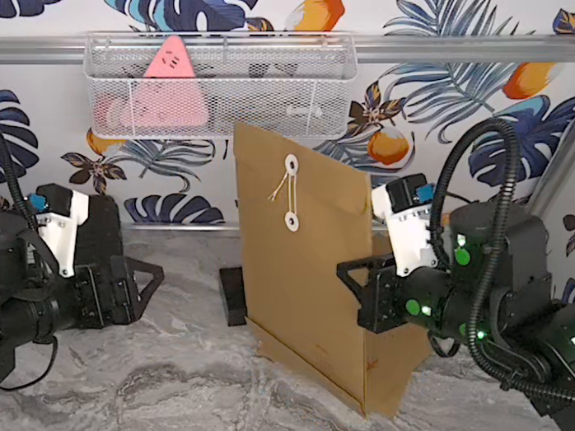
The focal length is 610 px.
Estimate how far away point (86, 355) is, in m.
1.055
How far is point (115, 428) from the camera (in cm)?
97.1
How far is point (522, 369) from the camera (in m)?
0.464
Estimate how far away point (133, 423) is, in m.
0.978
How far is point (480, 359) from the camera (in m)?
0.492
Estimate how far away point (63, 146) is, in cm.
111.5
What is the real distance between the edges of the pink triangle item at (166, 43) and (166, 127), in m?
0.120
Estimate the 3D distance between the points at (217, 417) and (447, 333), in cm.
49.7
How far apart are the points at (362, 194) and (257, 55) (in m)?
0.433
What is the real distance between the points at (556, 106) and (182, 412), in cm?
82.5
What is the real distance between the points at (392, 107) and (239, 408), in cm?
57.8
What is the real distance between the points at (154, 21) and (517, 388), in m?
0.746
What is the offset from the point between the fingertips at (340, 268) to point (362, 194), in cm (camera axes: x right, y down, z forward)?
0.2, -6.8, -8.1
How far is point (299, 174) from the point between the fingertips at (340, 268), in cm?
11.5
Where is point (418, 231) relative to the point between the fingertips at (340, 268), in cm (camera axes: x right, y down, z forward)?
5.0, -3.0, -10.5
